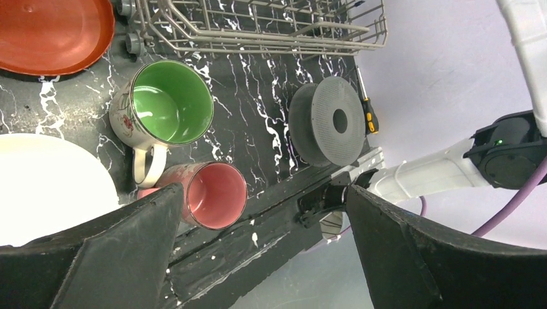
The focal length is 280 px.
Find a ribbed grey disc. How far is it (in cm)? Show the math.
Pixel: (337, 109)
Opposite edges: (334, 76), (341, 165)
Size in the image = √((341 - 334)² + (165 - 76)²) = 89 px
Actual size ≈ 19.5 cm
Distance from the camera = focal length · actual size / size in the image = 280 · 19.5 / 89 = 61.3 cm
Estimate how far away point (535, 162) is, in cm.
33.6
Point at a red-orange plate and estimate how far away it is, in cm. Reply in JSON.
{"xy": [55, 31], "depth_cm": 34.1}
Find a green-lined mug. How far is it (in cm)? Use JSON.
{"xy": [160, 114], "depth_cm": 40.8}
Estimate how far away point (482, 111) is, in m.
0.63
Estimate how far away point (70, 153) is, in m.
0.29
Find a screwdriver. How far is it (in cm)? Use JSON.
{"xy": [371, 119], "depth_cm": 79.6}
